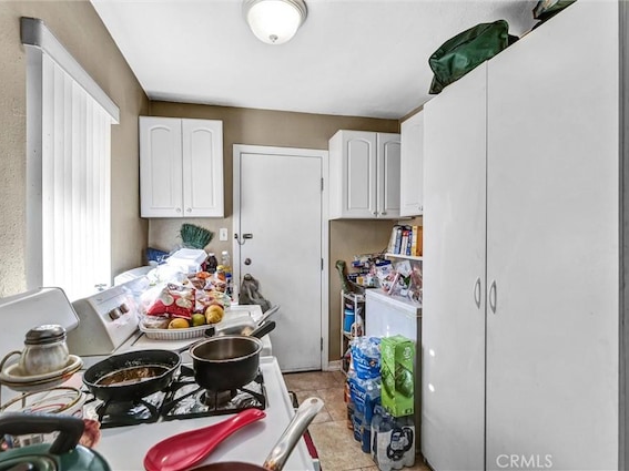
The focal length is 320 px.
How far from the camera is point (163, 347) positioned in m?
1.14

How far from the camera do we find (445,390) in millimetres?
1640

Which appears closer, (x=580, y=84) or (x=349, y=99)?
(x=580, y=84)

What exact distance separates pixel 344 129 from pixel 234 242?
4.95ft

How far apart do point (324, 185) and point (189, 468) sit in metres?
2.63

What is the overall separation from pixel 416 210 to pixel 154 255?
2.05m

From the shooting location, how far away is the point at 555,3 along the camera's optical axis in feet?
4.42

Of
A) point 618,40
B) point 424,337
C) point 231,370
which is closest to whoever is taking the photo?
point 231,370

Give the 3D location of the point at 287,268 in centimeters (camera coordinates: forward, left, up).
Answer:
(294, 25, -31)

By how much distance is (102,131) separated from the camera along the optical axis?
1.63 meters

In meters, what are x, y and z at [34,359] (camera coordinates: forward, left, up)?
(0.54, 0.50, -0.22)

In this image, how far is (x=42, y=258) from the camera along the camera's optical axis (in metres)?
1.06

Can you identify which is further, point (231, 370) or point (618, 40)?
point (618, 40)

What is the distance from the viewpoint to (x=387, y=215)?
2.88 meters

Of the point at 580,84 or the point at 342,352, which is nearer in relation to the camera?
the point at 580,84

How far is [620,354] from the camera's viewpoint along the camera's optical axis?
3.08 ft

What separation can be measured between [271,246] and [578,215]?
2237mm

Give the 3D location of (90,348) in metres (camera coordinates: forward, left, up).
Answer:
(1.05, 0.77, -0.39)

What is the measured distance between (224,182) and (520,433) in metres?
2.53

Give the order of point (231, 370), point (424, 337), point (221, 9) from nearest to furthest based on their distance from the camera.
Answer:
point (231, 370) → point (221, 9) → point (424, 337)

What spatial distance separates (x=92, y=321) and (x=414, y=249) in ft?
6.95

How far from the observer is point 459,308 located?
1.54 m

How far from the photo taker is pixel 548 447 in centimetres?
114
